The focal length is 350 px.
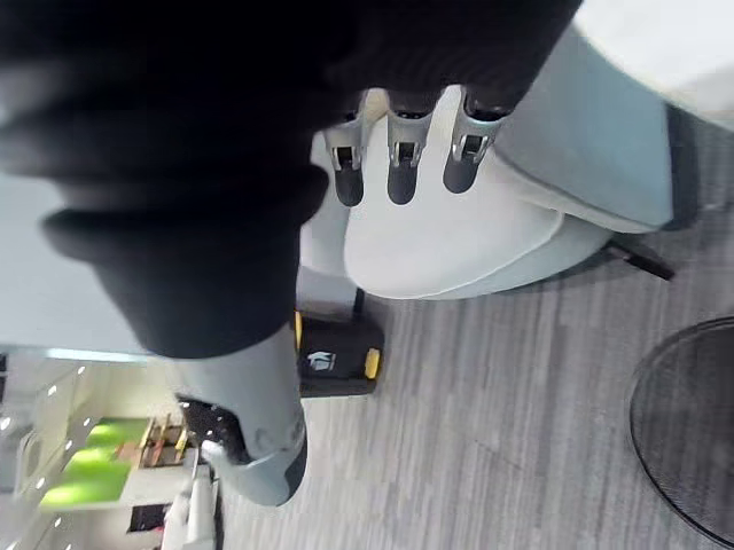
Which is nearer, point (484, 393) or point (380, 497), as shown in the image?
point (484, 393)

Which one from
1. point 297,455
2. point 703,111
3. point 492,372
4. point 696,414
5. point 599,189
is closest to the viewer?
point 297,455

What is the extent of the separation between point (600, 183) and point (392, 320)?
1085 millimetres

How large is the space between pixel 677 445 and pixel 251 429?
0.76 m

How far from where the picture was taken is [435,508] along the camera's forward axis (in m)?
1.04

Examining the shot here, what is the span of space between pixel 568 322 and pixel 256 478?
32.96 inches

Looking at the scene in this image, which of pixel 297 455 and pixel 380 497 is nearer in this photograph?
pixel 297 455

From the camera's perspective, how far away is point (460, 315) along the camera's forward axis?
1.08 meters

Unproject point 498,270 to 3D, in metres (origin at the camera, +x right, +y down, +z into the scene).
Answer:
(0.225, -0.026, 0.547)

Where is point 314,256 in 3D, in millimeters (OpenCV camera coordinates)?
(-120, -92, 1012)

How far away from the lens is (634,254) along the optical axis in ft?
1.98

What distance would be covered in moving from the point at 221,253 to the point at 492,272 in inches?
21.50

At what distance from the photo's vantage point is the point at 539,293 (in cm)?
83.4

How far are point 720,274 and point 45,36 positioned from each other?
0.79 meters

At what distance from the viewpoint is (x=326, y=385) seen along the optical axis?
1.41 metres

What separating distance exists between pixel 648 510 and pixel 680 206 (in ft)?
1.70

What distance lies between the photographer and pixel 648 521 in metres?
0.56

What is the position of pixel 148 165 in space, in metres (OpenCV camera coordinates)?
(-0.028, -0.016, 0.047)

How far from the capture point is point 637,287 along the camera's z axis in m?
0.64

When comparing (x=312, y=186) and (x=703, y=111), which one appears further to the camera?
(x=703, y=111)

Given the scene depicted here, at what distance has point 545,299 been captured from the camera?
32.07 inches

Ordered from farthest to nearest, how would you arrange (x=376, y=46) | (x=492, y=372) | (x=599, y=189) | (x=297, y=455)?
(x=492, y=372)
(x=599, y=189)
(x=297, y=455)
(x=376, y=46)

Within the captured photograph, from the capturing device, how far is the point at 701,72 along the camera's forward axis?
0.10 meters
